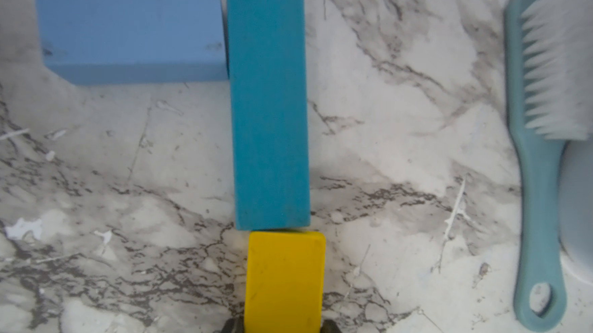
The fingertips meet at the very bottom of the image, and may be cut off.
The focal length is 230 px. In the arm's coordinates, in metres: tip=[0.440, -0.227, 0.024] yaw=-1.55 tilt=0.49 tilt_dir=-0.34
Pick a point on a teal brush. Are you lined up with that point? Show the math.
Teal brush: pixel (545, 71)
Where the gripper would land: (277, 328)
Gap right in the image ≈ 0.128 m
Gap up in the image ≈ 0.106 m
Image right, in the arm's axes = (cos(yaw), sin(yaw)) = (cos(-1.55), sin(-1.55)) = (0.021, -1.000)
Image up, in the arm's axes = (-sin(yaw), cos(yaw)) = (1.000, 0.021)
Move = gap right * image right + gap up * image up = 0.128 * (0.021, -1.000) + 0.106 * (1.000, 0.021) = (0.109, -0.126) m
Goal = tip + move = (0.440, -0.227) + (0.109, -0.126) = (0.549, -0.353) m
Length of the move = sqrt(0.109^2 + (-0.126)^2) = 0.167 m
Lined up (within 0.02 m)? 0.167 >= 0.02, so no
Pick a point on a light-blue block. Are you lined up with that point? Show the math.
Light-blue block: pixel (111, 37)
Where the gripper would land: (277, 328)
Gap right in the image ≈ -0.058 m
Gap up in the image ≈ 0.102 m
Image right, in the arm's axes = (cos(yaw), sin(yaw)) = (cos(-1.55), sin(-1.55)) = (0.021, -1.000)
Image up, in the arm's axes = (-sin(yaw), cos(yaw)) = (1.000, 0.021)
Move = gap right * image right + gap up * image up = -0.058 * (0.021, -1.000) + 0.102 * (1.000, 0.021) = (0.101, 0.060) m
Goal = tip + move = (0.440, -0.227) + (0.101, 0.060) = (0.541, -0.167) m
Length of the move = sqrt(0.101^2 + 0.060^2) = 0.117 m
Lined up (within 0.02 m)? 0.117 >= 0.02, so no
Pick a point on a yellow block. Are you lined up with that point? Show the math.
Yellow block: pixel (284, 255)
Where the gripper would land: (277, 328)
Gap right in the image ≈ 0.001 m
Gap up in the image ≈ 0.032 m
Image right, in the arm's axes = (cos(yaw), sin(yaw)) = (cos(-1.55), sin(-1.55)) = (0.021, -1.000)
Image up, in the arm's axes = (-sin(yaw), cos(yaw)) = (1.000, 0.021)
Move = gap right * image right + gap up * image up = 0.001 * (0.021, -1.000) + 0.032 * (1.000, 0.021) = (0.032, 0.000) m
Goal = tip + move = (0.440, -0.227) + (0.032, 0.000) = (0.472, -0.227) m
Length of the move = sqrt(0.032^2 + 0.000^2) = 0.032 m
Lined up (within 0.02 m)? 0.032 >= 0.02, so no
